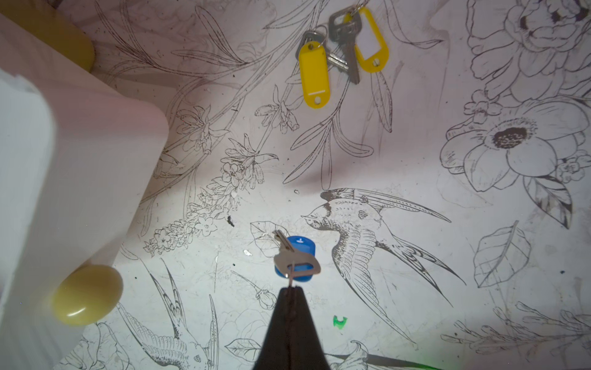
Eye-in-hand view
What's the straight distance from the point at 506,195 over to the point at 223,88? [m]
0.254
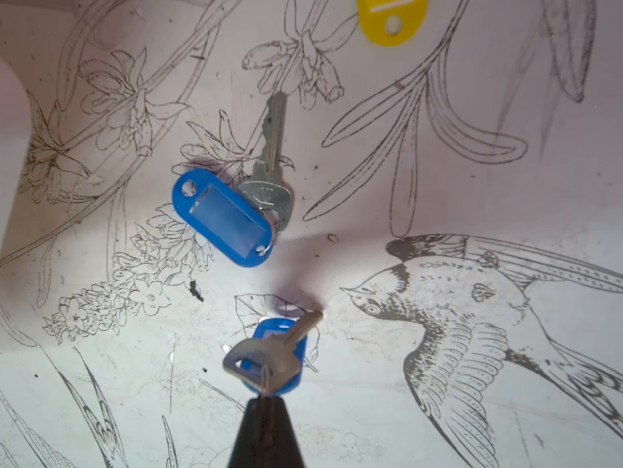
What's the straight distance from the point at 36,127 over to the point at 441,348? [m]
0.210
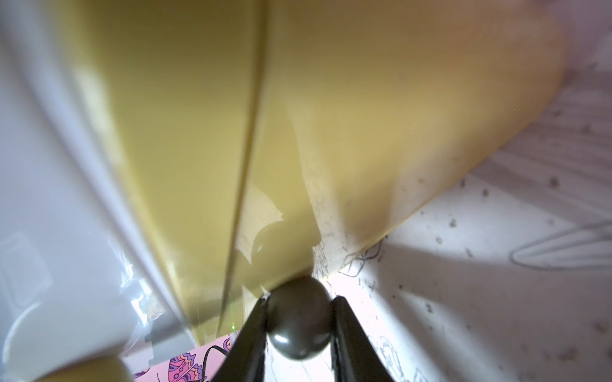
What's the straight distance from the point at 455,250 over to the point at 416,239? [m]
0.013
